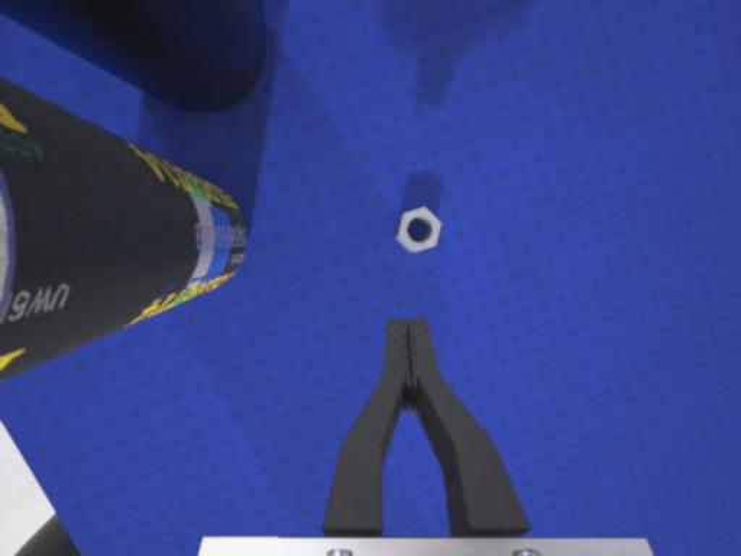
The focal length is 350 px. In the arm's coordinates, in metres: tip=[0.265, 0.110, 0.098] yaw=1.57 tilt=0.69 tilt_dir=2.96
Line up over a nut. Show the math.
Nut: at (429, 225)
Where the gripper would land, going straight down: (378, 304)
Offset right in the picture ~ 0.025 m
Offset up in the picture ~ 0.040 m
Picture right, in the arm's axes = (cos(yaw), sin(yaw)) = (cos(1.57), sin(1.57)) = (0.001, 1.000)
Picture up, in the arm's axes = (-sin(yaw), cos(yaw)) = (-1.000, 0.001)
Move = offset right * picture right + offset up * picture up = 0.025 * (0.001, 1.000) + 0.040 * (-1.000, 0.001) = (-0.040, 0.025) m
Target = tip + move = (0.265, 0.110) + (-0.040, 0.025) = (0.225, 0.135) m
Length of the move = sqrt((-0.040)**2 + 0.025**2) = 0.047 m
Lined up before the move (within 0.02 m)? 0.047 >= 0.02, so no
